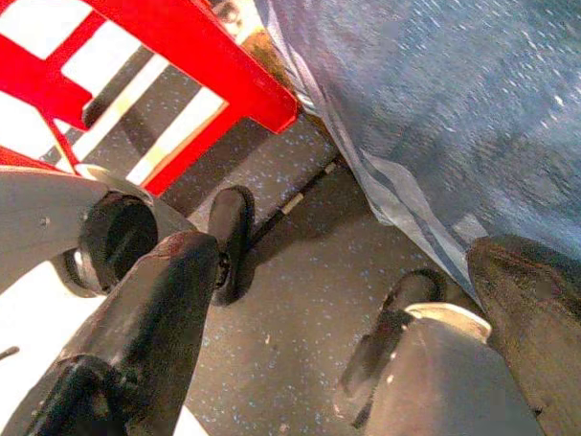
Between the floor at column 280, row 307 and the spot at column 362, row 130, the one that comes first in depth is the spot at column 362, row 130.
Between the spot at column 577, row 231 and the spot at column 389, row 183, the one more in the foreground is the spot at column 577, row 231.
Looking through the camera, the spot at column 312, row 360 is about 25.1 inches away.
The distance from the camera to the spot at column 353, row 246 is 24.5 inches.
